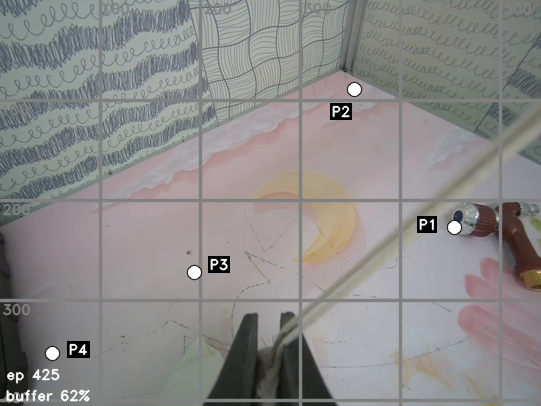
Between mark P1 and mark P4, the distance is 0.492 m.
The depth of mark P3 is 0.292 m.
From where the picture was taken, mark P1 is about 0.295 m away.
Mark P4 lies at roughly 0.248 m from the camera.
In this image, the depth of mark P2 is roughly 0.528 m.
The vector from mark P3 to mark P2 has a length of 0.503 m.
